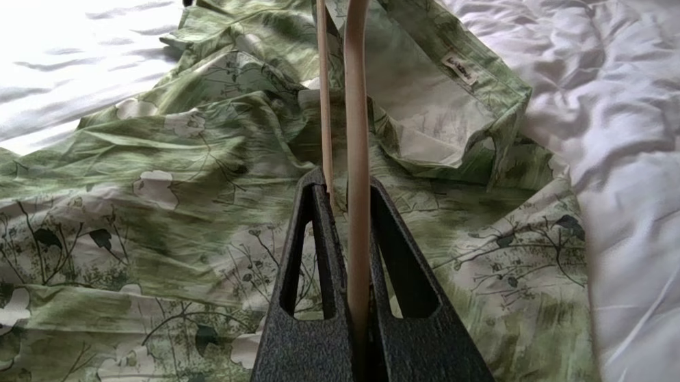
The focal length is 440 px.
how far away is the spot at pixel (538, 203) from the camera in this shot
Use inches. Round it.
16 inches from the camera.
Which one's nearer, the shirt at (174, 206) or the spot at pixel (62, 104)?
The shirt at (174, 206), I think.
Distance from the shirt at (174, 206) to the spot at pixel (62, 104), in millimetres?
It's about 234 millimetres.
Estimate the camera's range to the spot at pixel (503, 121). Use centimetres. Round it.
Around 43 centimetres.
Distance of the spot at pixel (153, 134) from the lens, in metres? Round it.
Estimated at 0.45 metres.
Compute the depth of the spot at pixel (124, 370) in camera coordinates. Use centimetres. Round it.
Approximately 34 centimetres.
